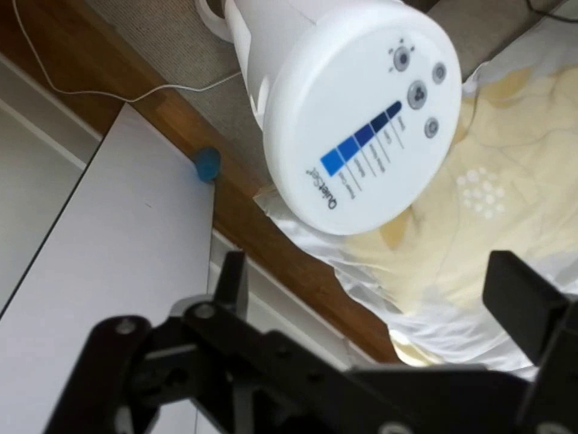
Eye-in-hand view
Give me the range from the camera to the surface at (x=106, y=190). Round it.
34 inches from the camera.
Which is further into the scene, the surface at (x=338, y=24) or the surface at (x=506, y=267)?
The surface at (x=338, y=24) is the farther one.
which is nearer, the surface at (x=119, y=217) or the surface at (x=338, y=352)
Pretty sure it's the surface at (x=119, y=217).
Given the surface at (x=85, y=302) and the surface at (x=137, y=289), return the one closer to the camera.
That would be the surface at (x=85, y=302).
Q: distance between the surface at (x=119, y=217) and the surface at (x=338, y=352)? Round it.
~40 inches
